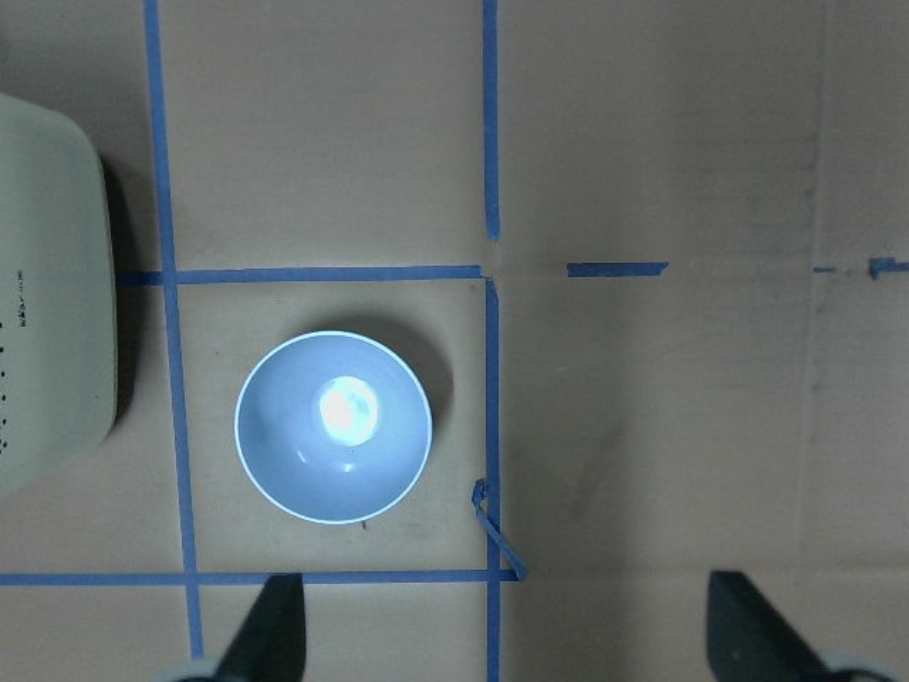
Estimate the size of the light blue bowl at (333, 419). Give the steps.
Actual size ≈ 13.5 cm
Opposite edges: (235, 427), (431, 427)
Apparent size = 431 − 235 = 196 px
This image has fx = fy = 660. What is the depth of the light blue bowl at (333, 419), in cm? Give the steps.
Distance from the camera = focal length × actual size / apparent size = 660 × 13.5 / 196 = 45.5 cm
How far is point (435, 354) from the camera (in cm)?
49.7
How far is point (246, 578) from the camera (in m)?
0.523
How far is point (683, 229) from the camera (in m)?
0.479
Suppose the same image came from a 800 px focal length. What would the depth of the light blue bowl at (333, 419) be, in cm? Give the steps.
Distance from the camera = focal length × actual size / apparent size = 800 × 13.5 / 196 = 55.1 cm
